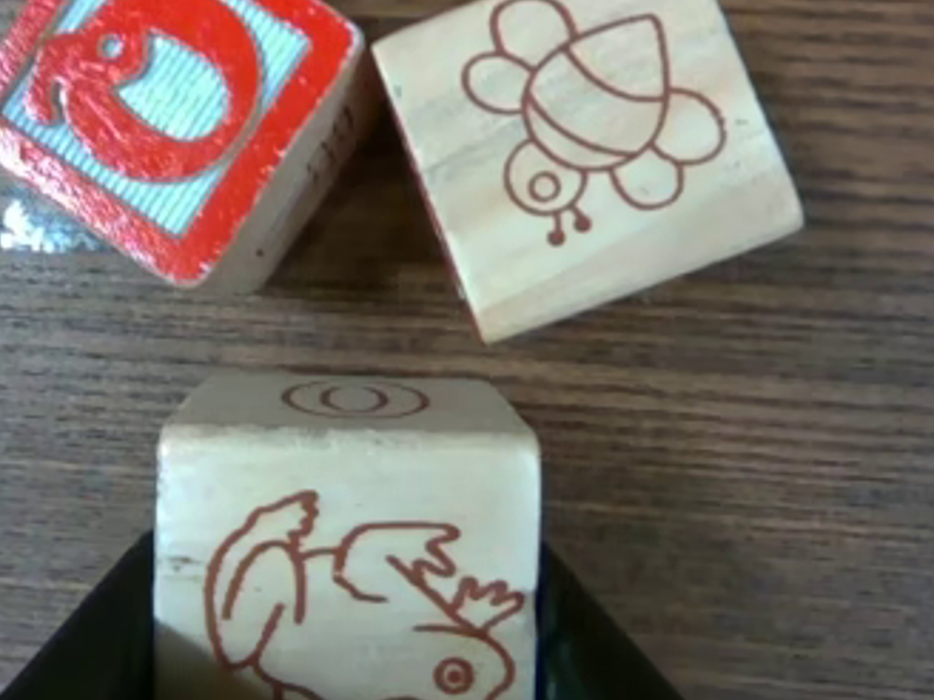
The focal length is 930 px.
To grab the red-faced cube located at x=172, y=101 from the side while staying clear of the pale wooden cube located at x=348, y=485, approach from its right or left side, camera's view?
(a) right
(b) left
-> b
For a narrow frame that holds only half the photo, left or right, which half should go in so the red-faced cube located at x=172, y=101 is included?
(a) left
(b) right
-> a
